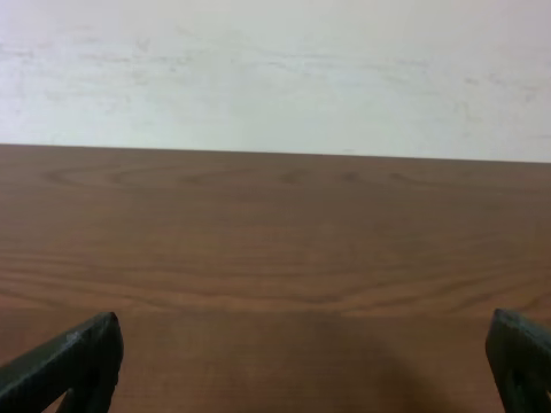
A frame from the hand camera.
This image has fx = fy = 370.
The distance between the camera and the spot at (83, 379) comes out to 8.4 centimetres.
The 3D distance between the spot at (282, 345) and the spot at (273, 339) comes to 1.0 centimetres.
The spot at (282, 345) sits 29.2 centimetres from the camera.
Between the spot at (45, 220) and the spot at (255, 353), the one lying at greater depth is the spot at (45, 220).
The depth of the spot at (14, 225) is 43.2 centimetres.
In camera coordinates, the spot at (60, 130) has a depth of 61.9 centimetres.
